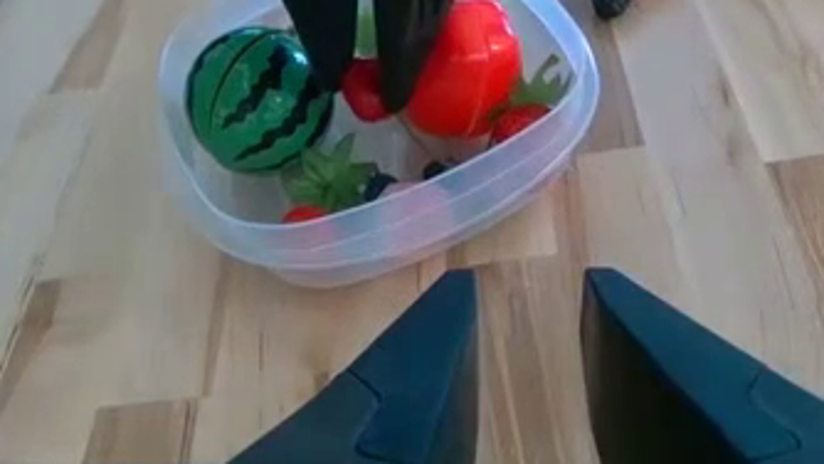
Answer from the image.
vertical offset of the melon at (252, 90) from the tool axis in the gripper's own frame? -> 23 millimeters down
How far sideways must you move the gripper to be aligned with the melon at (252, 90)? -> 92 millimeters to the left
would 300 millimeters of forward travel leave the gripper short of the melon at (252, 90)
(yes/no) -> no
